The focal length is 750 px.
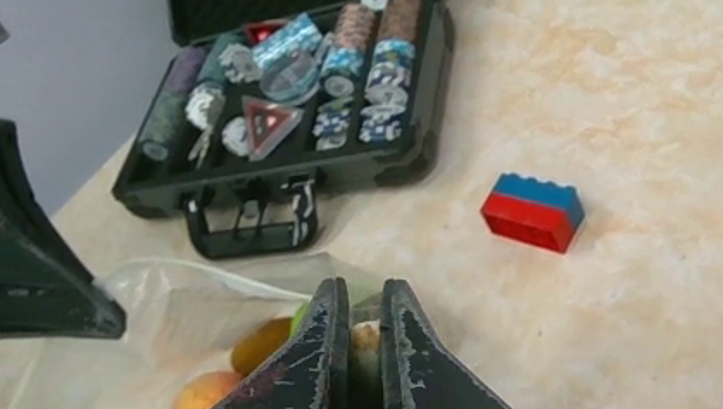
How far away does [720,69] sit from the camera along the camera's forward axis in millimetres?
585

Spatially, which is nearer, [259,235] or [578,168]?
[578,168]

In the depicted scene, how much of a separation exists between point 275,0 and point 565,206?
434 millimetres

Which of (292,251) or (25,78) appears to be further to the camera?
(25,78)

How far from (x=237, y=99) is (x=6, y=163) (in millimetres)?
393

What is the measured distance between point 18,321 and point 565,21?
0.538m

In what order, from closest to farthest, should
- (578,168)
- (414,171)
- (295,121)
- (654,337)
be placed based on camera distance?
(654,337) → (578,168) → (414,171) → (295,121)

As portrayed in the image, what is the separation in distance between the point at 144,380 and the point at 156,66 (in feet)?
1.477

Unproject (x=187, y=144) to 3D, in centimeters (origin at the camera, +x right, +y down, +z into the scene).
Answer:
(-17.5, -6.1, 76.3)

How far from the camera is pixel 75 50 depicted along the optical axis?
0.886 m

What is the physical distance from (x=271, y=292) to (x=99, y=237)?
0.309 metres

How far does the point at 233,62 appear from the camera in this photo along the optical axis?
2.526ft

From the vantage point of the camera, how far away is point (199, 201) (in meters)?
0.703

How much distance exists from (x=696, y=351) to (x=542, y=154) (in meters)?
0.209

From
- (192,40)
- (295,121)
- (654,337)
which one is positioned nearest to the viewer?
(654,337)

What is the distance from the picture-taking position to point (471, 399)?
8.8 cm

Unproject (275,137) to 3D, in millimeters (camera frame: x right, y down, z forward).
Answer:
(-80, -63, 704)

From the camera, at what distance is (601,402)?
0.471 metres

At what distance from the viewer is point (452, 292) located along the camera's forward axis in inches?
22.50

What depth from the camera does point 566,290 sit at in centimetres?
52.9

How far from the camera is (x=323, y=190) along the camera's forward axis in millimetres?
674

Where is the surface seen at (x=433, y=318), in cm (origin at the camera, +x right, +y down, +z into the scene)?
(5.6, 8.6, 56.6)

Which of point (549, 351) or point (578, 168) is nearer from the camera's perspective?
point (549, 351)
